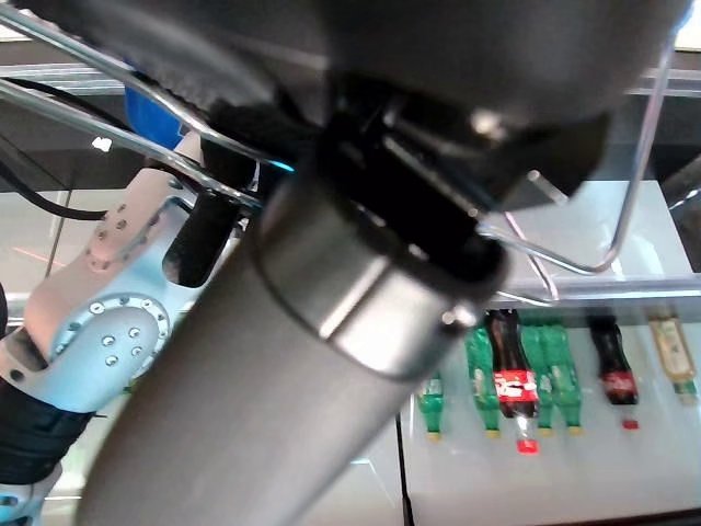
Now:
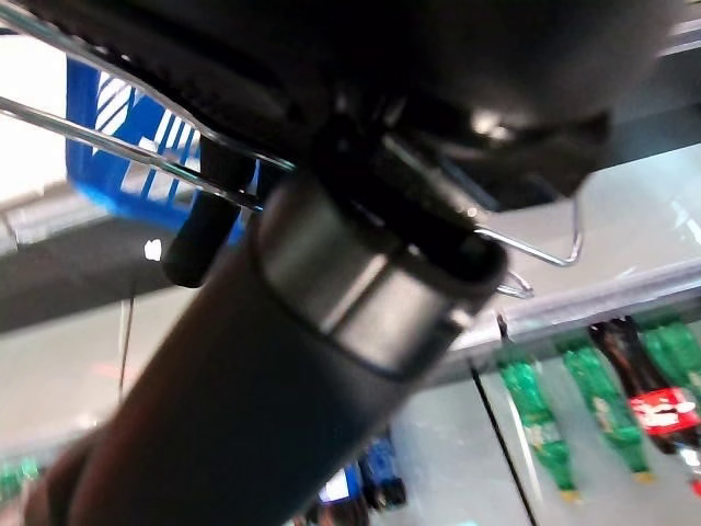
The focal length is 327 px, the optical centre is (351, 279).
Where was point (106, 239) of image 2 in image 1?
[51, 117]
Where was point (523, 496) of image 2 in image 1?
[399, 432]
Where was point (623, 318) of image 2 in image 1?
[511, 310]
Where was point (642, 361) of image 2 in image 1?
[513, 346]
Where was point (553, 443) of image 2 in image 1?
[433, 395]
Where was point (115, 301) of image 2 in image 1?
[51, 190]
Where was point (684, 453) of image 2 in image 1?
[519, 419]
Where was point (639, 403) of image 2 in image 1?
[499, 377]
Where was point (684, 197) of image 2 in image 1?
[603, 224]
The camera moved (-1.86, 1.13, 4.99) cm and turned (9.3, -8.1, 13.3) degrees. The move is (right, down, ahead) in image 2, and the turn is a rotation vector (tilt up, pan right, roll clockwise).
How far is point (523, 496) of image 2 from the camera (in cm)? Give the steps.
Same point in image 1: (399, 432)
Lens distortion: small
With the camera's turn undone = (399, 432) rotated by (-9.3, 8.1, -13.3) degrees = (500, 487)
Disparity in x = 500 - 523 = -23 px
Pixels from centre = 500 - 351 = 149 px
Depth = (focal length * move right - pixels from centre * move ahead) / disparity = (327 * (-1.86) - 149 * 4.99) / (-23) = (-608.22 - 743.51) / (-23) = -1351.73 / (-23) = 58.8 cm
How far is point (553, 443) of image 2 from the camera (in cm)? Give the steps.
Same point in image 1: (433, 395)
Lens distortion: small
With the camera's turn undone = (433, 395) rotated by (-9.3, 8.1, -13.3) degrees = (527, 436)
Disparity in x = 527 - 553 = -26 px
Pixels from centre = 527 - 351 = 176 px
Depth = (focal length * move right - pixels from centre * move ahead) / disparity = (327 * (-1.86) - 176 * 4.99) / (-26) = (-608.22 - 878.24) / (-26) = -1486.46 / (-26) = 57.2 cm
